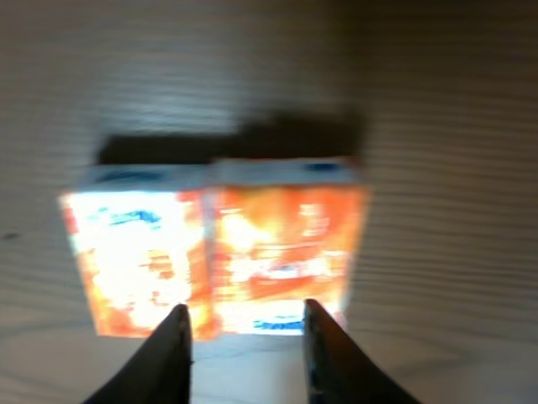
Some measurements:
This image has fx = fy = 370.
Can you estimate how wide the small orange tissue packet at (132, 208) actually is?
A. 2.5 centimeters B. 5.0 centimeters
B
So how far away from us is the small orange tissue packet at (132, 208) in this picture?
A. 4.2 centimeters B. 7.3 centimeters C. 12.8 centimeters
C
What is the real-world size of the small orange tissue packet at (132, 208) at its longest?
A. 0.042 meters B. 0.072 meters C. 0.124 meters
B
